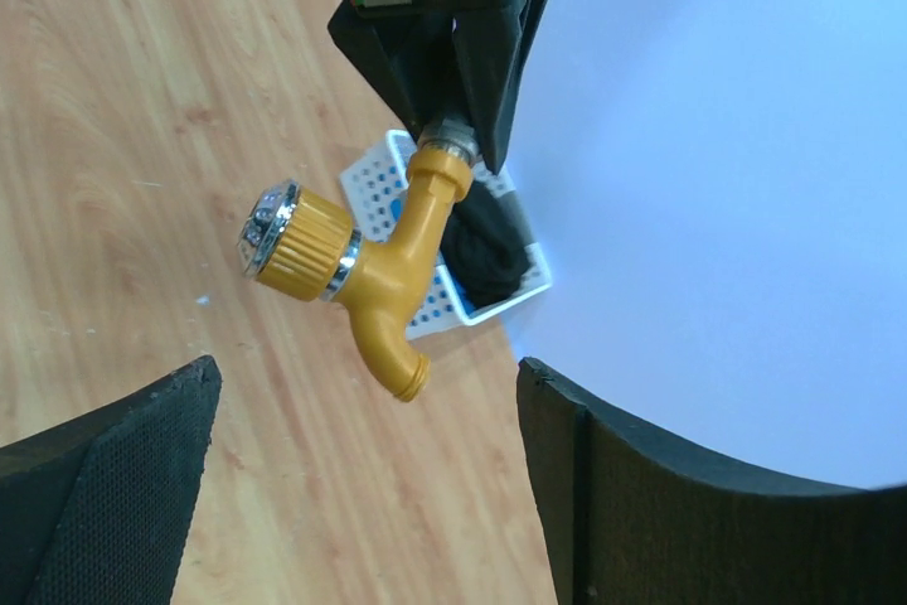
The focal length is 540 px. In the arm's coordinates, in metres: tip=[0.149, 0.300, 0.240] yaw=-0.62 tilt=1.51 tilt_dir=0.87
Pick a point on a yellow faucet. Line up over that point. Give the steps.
Yellow faucet: pixel (311, 259)
Going straight down, the gripper lands at: (29, 502)
Error right in the image ~ -0.007 m (as if seen from straight overhead; perspective puts the point's pixel right of the landing spot)
Error up in the image ~ 0.046 m
Image right, in the arm's axes = (cos(yaw), sin(yaw)) = (cos(-0.62), sin(-0.62)) = (0.814, -0.581)
Image up, in the arm's axes = (-sin(yaw), cos(yaw)) = (0.581, 0.814)
Move = error right * image right + error up * image up = -0.007 * (0.814, -0.581) + 0.046 * (0.581, 0.814) = (0.021, 0.042) m
New position = tip + move = (0.149, 0.300) + (0.021, 0.042) = (0.170, 0.342) m
Distance to move = sqrt(0.021**2 + 0.042**2) = 0.047 m
Already lined up (within 0.02 m)? 0.047 >= 0.02, so no
